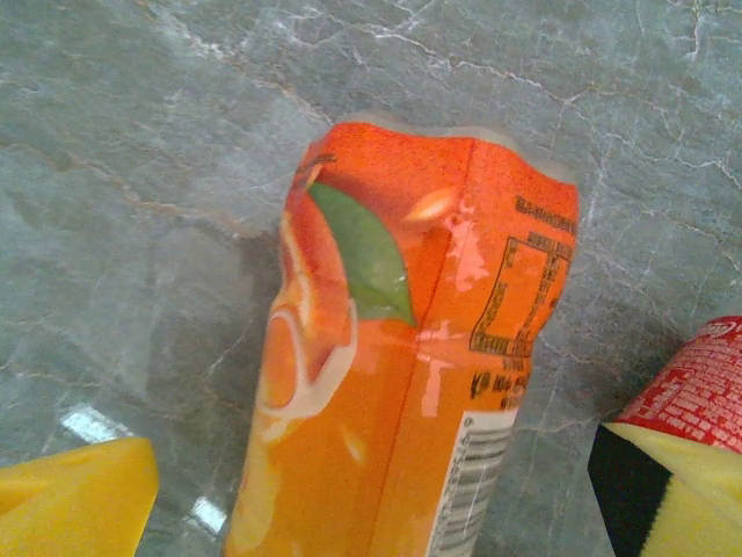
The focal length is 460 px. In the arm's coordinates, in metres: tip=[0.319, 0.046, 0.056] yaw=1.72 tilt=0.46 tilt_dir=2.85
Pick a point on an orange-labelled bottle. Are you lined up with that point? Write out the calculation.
Orange-labelled bottle: pixel (405, 382)
Going straight down, the gripper lands at: (371, 448)
Error right in the picture ≈ 0.004 m
Error up in the picture ≈ 0.018 m
Picture right, in the arm's axes = (cos(yaw), sin(yaw)) = (cos(1.72), sin(1.72)) = (-0.149, 0.989)
Picture up, in the arm's axes = (-sin(yaw), cos(yaw)) = (-0.989, -0.149)
Move = error right × picture right + error up × picture up = 0.004 × (-0.149, 0.989) + 0.018 × (-0.989, -0.149) = (-0.018, 0.001) m
Target = tip + move = (0.319, 0.046) + (-0.018, 0.001) = (0.301, 0.047) m
Length of the move = √((-0.018)² + 0.001²) = 0.018 m
Lined up (within 0.02 m)? 0.018 < 0.02, so yes
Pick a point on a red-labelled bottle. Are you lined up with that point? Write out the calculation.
Red-labelled bottle: pixel (697, 389)
Going straight down, the gripper lands at: (371, 448)
Error right in the picture ≈ 0.089 m
Error up in the picture ≈ 0.003 m
Picture right, in the arm's axes = (cos(yaw), sin(yaw)) = (cos(1.72), sin(1.72)) = (-0.149, 0.989)
Picture up, in the arm's axes = (-sin(yaw), cos(yaw)) = (-0.989, -0.149)
Move = error right × picture right + error up × picture up = 0.089 × (-0.149, 0.989) + 0.003 × (-0.989, -0.149) = (-0.016, 0.088) m
Target = tip + move = (0.319, 0.046) + (-0.016, 0.088) = (0.303, 0.134) m
Length of the move = √((-0.016)² + 0.088²) = 0.089 m
Lined up (within 0.02 m)? 0.089 ≥ 0.02, so no
